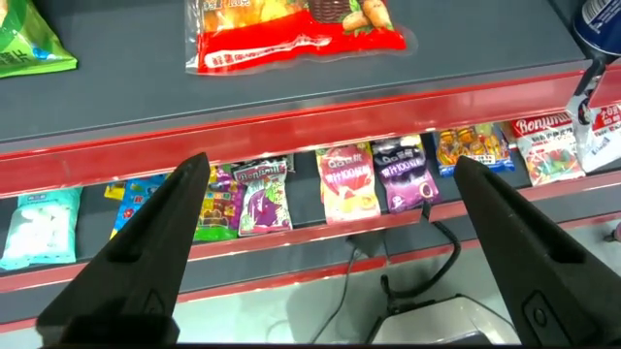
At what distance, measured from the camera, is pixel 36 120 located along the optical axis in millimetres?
249

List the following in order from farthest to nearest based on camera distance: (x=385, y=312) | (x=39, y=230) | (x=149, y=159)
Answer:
(x=385, y=312) → (x=39, y=230) → (x=149, y=159)

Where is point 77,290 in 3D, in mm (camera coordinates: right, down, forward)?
(-53, 24, 71)

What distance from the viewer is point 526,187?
678 millimetres

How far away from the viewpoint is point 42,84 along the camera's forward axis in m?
0.264

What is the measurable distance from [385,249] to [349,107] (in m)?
0.835

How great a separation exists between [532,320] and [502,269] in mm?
16

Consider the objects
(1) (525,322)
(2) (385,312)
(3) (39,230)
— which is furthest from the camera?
(2) (385,312)

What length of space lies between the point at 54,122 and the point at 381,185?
545 millimetres

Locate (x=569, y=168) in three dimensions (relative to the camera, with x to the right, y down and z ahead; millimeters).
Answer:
(556, -34, 683)

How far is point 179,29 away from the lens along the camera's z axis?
28.9 centimetres

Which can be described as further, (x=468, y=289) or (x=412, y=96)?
(x=468, y=289)

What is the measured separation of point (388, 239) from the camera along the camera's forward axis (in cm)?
103.0

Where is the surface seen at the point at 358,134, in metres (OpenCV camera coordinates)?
(0.041, -0.043, 0.280)

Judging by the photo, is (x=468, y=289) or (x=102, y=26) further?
(x=468, y=289)

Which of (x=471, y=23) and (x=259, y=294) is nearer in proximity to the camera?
(x=471, y=23)

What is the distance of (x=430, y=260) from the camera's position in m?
1.052

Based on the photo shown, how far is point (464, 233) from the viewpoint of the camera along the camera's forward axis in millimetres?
1042

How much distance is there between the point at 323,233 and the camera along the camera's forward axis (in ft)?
2.161

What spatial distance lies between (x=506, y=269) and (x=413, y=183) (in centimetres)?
58.0

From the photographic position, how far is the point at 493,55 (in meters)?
0.274

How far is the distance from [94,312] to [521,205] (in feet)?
0.384

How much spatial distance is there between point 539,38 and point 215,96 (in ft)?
0.951
